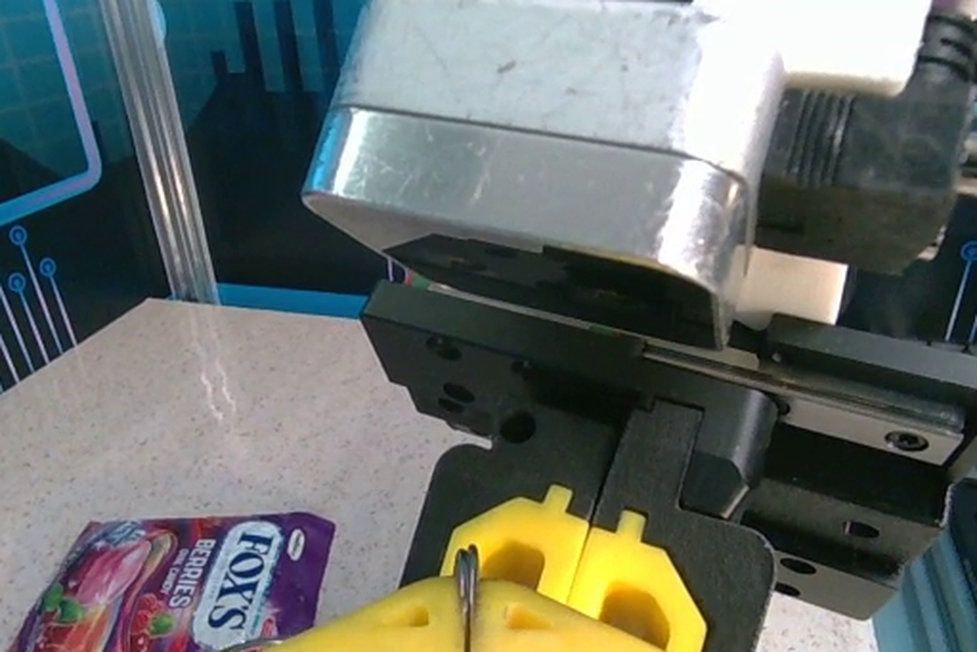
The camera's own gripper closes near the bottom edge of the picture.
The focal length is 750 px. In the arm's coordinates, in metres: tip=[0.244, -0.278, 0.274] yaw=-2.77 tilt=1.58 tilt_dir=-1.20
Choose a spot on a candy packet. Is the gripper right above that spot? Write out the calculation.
Candy packet: at (174, 591)
Going straight down, the gripper lands at: (468, 624)
Error right in the picture ≈ -0.178 m
Error up in the picture ≈ 0.235 m
Picture right, in the arm's axes = (cos(yaw), sin(yaw)) = (cos(-2.77), sin(-2.77)) = (-0.932, -0.363)
Picture up, in the arm's axes = (-sin(yaw), cos(yaw)) = (0.363, -0.932)
Move = error right × picture right + error up × picture up = -0.178 × (-0.932, -0.363) + 0.235 × (0.363, -0.932) = (0.251, -0.154) m
New position = tip + move = (0.244, -0.278) + (0.251, -0.154) = (0.495, -0.432) m
Length of the move = √(0.251² + (-0.154)²) = 0.294 m
Lined up (within 0.02 m)? 0.294 ≥ 0.02, so no
